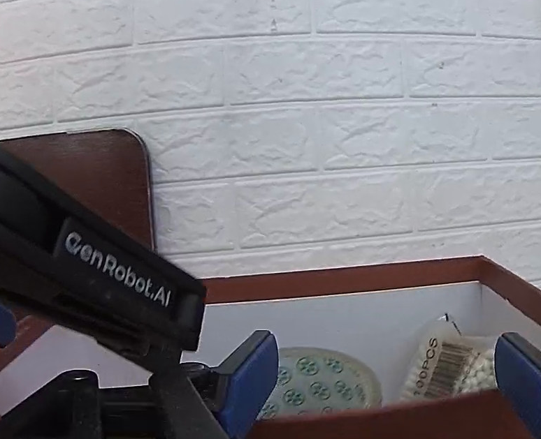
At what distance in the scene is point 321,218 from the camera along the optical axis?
558 millimetres

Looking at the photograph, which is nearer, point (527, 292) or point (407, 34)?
point (527, 292)

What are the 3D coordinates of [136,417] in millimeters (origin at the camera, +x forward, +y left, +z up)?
(89, 26, -36)

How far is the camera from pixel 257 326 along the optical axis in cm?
34.1

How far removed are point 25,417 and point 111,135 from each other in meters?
0.48

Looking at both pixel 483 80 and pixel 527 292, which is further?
pixel 483 80

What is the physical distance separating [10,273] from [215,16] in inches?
19.58

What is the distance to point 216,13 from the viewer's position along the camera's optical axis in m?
0.54

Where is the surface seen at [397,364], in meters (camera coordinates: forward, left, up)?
(0.334, -0.083, -0.099)

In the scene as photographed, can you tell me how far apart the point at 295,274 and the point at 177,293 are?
21.3 centimetres

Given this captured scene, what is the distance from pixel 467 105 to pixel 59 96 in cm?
46.6

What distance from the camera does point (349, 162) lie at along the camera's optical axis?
55.6cm

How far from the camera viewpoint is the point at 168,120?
54.5 cm

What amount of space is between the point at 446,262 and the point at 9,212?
29.1cm

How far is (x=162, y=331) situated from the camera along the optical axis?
0.419ft

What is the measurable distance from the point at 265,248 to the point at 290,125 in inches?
5.25

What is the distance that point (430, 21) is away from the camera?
1.805 feet

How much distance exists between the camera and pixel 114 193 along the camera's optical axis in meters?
0.52

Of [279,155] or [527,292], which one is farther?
[279,155]

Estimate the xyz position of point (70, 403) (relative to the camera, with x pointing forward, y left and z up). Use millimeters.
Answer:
(84, 37, -32)

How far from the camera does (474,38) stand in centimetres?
55.3
